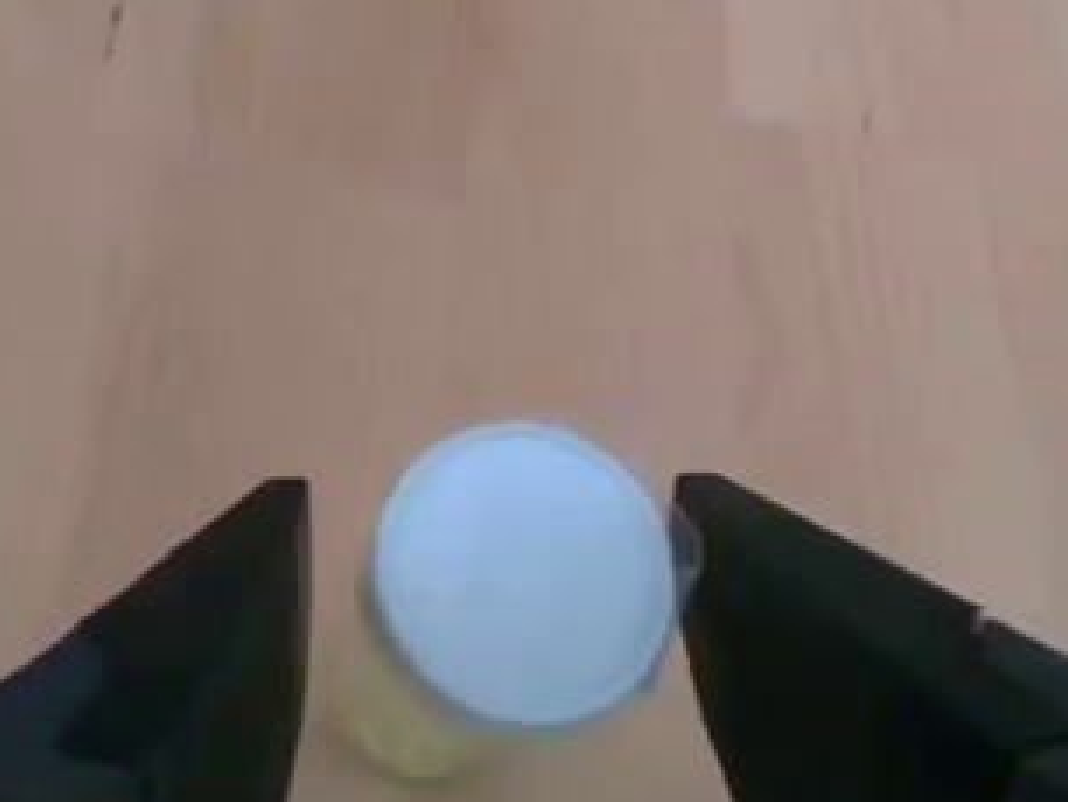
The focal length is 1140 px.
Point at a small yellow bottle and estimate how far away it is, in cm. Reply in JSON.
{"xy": [498, 597], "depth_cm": 9.0}
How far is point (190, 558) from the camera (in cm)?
8.5
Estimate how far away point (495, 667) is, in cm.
8.8
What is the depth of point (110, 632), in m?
0.073
